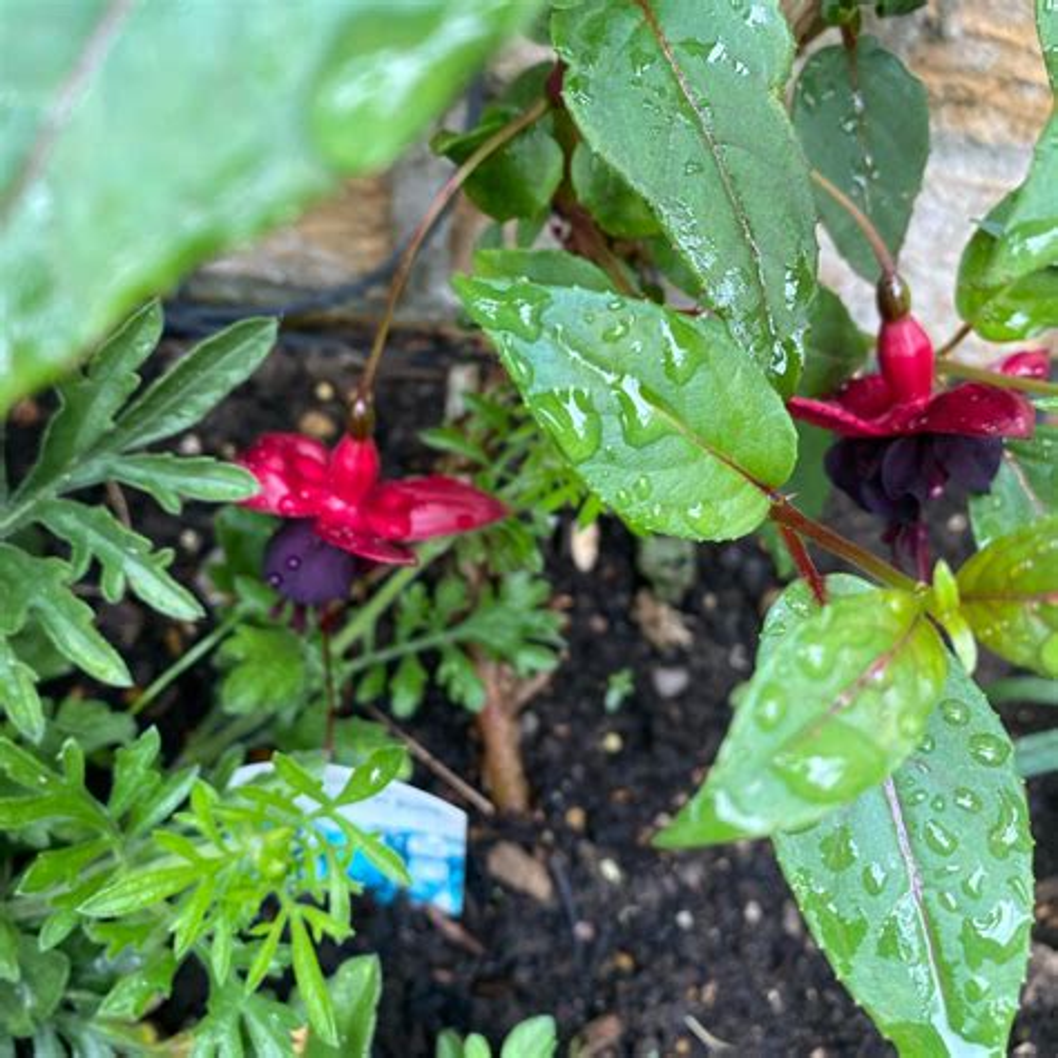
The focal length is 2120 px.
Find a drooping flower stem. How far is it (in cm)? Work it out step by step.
Position in the image: (427, 226)
Edges: (356, 398), (541, 99)
Apparent size = sqrt((541 - 356)^2 + (398 - 99)^2) = 352 px
Actual size ≈ 5.9 cm
Depth = focal length * actual size / apparent size = 2120 * 5.9 / 352 = 35.5 cm
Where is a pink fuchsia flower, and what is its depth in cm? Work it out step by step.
Position in the image: (360, 496)
Edges: (239, 463), (496, 521)
Apparent size = sqrt((496 - 239)^2 + (521 - 463)^2) = 263 px
Actual size ≈ 4.6 cm
Depth = focal length * actual size / apparent size = 2120 * 4.6 / 263 = 37.1 cm
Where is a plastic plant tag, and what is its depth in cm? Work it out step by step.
Position in the image: (400, 833)
Edges: (248, 764), (465, 876)
Apparent size = sqrt((465 - 248)^2 + (876 - 764)^2) = 244 px
Actual size ≈ 4.8 cm
Depth = focal length * actual size / apparent size = 2120 * 4.8 / 244 = 41.7 cm
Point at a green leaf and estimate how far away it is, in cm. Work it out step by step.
Position in the image: (643, 405)
Edges: (460, 280), (768, 498)
Apparent size = sqrt((768 - 460)^2 + (498 - 280)^2) = 377 px
Actual size ≈ 5.2 cm
Depth = focal length * actual size / apparent size = 2120 * 5.2 / 377 = 29.2 cm
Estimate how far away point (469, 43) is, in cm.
19.6
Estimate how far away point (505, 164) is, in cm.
36.4
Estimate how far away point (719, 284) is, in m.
0.301
